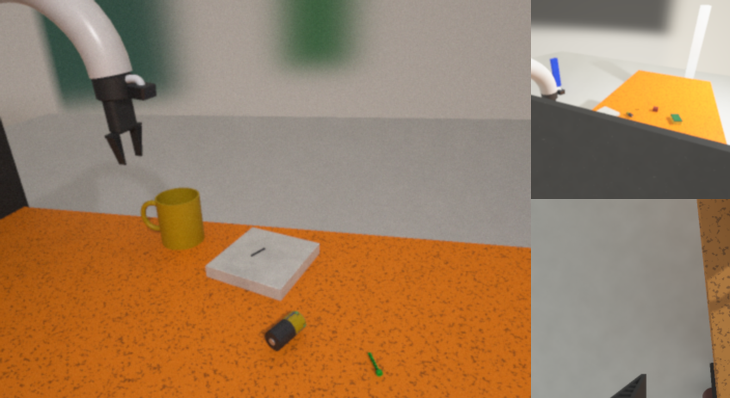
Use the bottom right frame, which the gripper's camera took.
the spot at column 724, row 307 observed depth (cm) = 22.7
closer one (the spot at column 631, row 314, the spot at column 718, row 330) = spot at column 718, row 330
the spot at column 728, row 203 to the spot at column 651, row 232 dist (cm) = 78.9
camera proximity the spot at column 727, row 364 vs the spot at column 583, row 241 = spot at column 727, row 364
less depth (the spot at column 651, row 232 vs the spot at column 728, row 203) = spot at column 728, row 203
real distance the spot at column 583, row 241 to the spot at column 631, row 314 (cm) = 34.8
